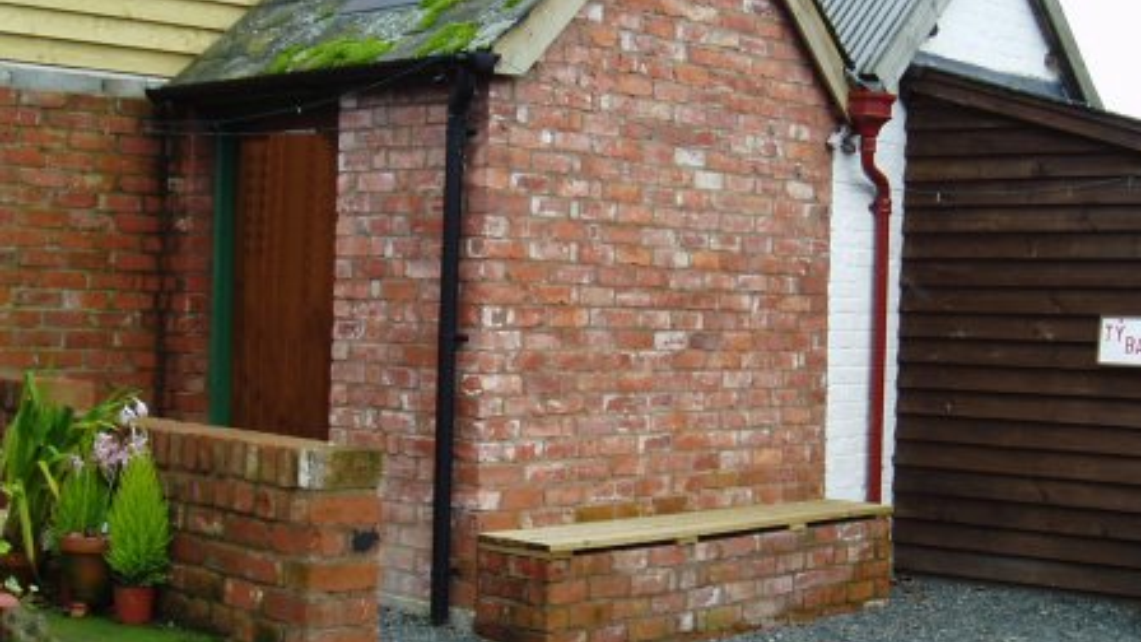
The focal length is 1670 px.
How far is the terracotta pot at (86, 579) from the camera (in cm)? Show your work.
Opposite edges: (75, 532), (80, 615)
Real size ≈ 30.2 cm
Size in the image = √((80 − 75)² + (615 − 532)²) = 83 px
Depth = focal length × real size ÷ size in the image = 1670 × 30.2 ÷ 83 = 607.6 cm
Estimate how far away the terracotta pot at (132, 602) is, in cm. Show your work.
Opposite edges: (113, 604), (156, 604)
Real size ≈ 15.5 cm
Size in the image = 156 − 113 = 43 px
Depth = focal length × real size ÷ size in the image = 1670 × 15.5 ÷ 43 = 602.0 cm
